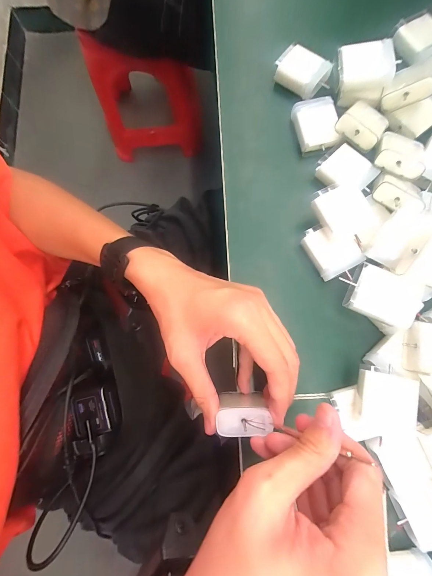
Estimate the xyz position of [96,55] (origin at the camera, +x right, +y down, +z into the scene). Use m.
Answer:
(-0.342, -0.667, 0.774)

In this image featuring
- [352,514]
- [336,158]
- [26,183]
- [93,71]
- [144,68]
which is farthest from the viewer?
[93,71]

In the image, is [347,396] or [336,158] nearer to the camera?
[347,396]

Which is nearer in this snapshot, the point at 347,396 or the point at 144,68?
the point at 347,396

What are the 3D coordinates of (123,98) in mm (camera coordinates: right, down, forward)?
(-405, -832, 1186)

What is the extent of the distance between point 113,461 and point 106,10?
0.915 meters

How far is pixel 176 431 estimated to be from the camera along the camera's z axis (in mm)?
459

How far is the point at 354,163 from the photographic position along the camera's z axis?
267 millimetres

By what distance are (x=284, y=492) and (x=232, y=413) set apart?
0.227 ft

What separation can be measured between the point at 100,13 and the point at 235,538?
941mm

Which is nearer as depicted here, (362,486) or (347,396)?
(362,486)

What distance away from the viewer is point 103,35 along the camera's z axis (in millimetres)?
684

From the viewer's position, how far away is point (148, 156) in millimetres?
1113

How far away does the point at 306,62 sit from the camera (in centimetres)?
29.2

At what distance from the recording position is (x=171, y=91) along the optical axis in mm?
820

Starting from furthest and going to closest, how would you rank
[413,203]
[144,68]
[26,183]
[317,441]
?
[144,68] → [26,183] → [413,203] → [317,441]

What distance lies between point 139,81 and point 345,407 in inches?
53.87

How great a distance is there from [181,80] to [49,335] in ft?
2.611

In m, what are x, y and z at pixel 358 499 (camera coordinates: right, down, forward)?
(0.071, 0.106, 0.133)

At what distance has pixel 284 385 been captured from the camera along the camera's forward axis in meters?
0.189

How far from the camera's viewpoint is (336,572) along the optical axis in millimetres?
113

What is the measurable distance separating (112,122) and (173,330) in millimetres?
1118

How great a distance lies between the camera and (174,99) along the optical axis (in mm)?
848
